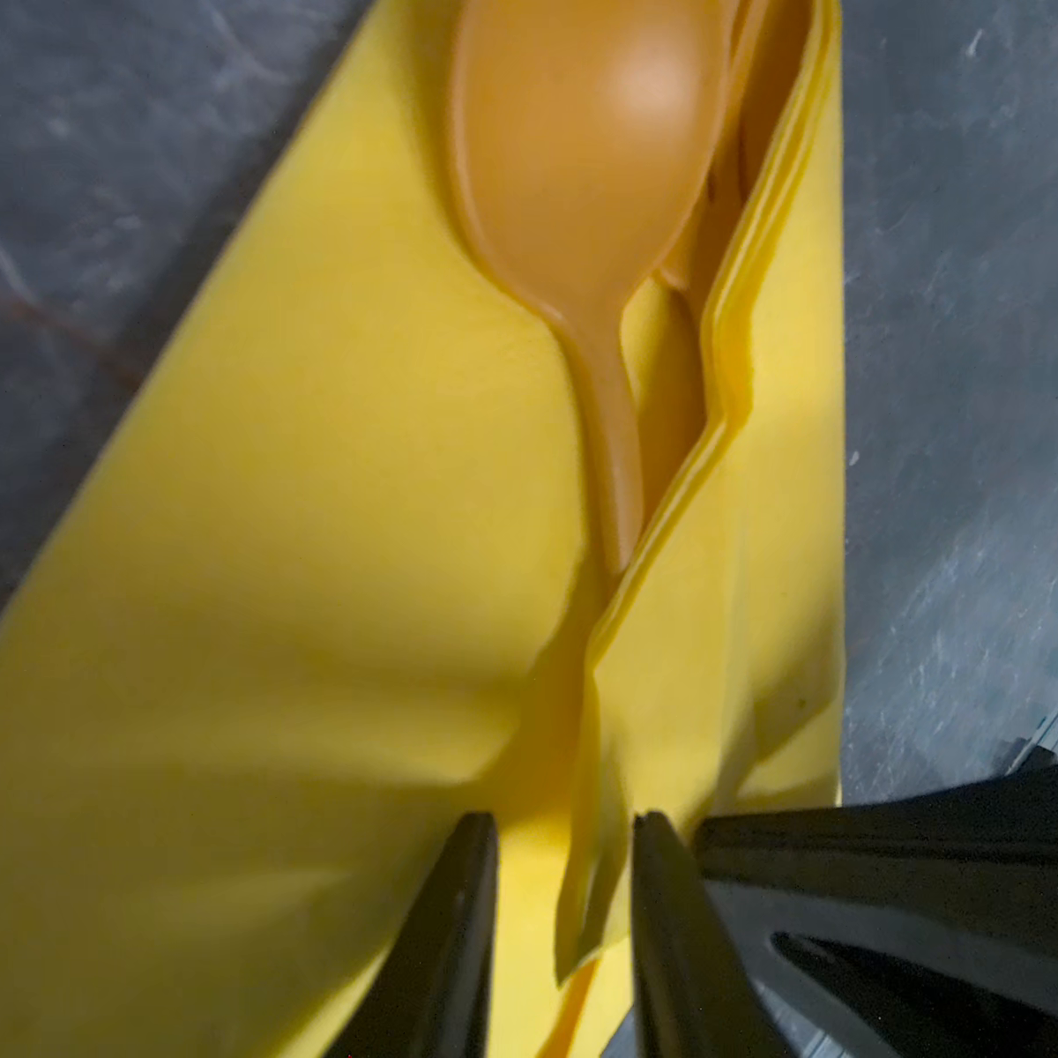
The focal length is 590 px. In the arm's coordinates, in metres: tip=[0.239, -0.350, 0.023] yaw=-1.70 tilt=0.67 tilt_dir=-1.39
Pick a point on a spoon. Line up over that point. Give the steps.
Spoon: at (587, 93)
Going straight down, the gripper lands at: (526, 822)
Gap right in the picture ~ 0.004 m
Gap up in the picture ~ 0.100 m
Picture right, in the arm's axes = (cos(yaw), sin(yaw)) = (cos(-1.70), sin(-1.70)) = (-0.129, -0.992)
Picture up, in the arm's axes = (-sin(yaw), cos(yaw)) = (0.992, -0.129)
Move = gap right * picture right + gap up * picture up = 0.004 * (-0.129, -0.992) + 0.100 * (0.992, -0.129) = (0.099, -0.017) m
Goal = tip + move = (0.239, -0.350) + (0.099, -0.017) = (0.338, -0.367) m
Length of the move = sqrt(0.099**2 + (-0.017)**2) = 0.100 m
Lined up to begin with (within 0.02 m)? 0.100 >= 0.02, so no
